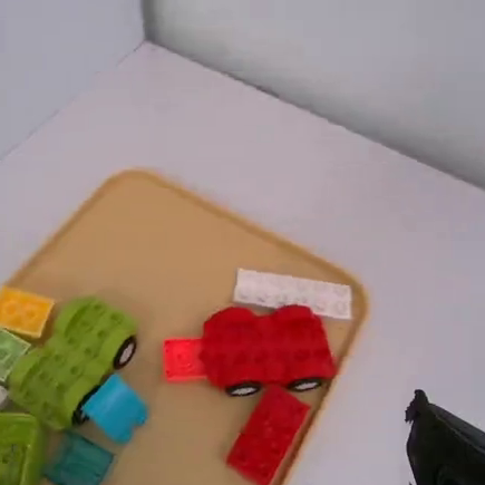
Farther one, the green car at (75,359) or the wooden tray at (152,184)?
The wooden tray.
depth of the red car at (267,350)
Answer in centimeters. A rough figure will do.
32 cm.
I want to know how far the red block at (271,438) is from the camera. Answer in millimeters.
294 mm.
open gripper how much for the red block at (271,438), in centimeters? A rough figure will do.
3 cm.
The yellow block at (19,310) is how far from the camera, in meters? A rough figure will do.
0.34 m.
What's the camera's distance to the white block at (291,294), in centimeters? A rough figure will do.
36 cm.
